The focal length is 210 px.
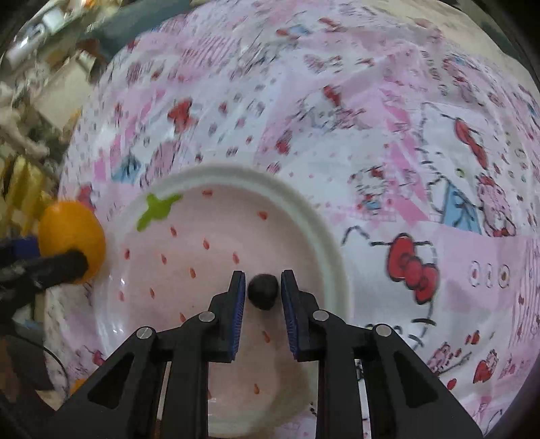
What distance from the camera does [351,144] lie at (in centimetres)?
15.4

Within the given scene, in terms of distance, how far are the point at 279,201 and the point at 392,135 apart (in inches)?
4.73

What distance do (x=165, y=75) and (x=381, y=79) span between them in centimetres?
31.4

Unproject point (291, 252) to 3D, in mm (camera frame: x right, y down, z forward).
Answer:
(19, 18, 134)

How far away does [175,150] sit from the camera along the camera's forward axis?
0.186m

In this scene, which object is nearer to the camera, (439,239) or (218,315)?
(218,315)

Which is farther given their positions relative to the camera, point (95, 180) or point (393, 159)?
point (95, 180)

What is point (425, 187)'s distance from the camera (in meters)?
0.121

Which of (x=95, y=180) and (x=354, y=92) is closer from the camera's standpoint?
(x=354, y=92)

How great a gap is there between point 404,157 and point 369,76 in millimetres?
117

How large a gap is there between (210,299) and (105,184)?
186mm

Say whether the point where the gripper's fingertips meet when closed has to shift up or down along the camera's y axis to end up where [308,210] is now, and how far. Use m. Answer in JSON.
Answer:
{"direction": "up", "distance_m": 0.045}

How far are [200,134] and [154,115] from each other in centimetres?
10.9

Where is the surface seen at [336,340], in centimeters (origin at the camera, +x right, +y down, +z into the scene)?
(2.7, 4.1, 6.3)

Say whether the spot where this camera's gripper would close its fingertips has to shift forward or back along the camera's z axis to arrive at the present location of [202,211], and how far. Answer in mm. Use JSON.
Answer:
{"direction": "forward", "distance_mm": 32}

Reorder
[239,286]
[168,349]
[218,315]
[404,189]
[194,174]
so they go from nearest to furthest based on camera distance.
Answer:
[168,349] → [218,315] → [239,286] → [404,189] → [194,174]

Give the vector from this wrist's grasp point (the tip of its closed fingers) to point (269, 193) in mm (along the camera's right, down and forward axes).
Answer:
(4, -58, 12)

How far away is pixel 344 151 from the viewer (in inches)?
6.07

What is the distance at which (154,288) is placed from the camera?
152mm

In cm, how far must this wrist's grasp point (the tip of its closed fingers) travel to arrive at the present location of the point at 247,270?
1.9

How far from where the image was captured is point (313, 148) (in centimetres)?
16.3

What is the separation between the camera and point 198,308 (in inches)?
5.54

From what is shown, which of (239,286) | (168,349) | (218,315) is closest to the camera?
(168,349)

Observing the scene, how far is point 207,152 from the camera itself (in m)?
0.176

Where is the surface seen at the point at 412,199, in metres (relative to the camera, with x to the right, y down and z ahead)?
(0.110, -0.019, 0.122)

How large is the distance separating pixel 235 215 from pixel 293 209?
0.046 metres

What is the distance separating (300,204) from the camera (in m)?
0.131
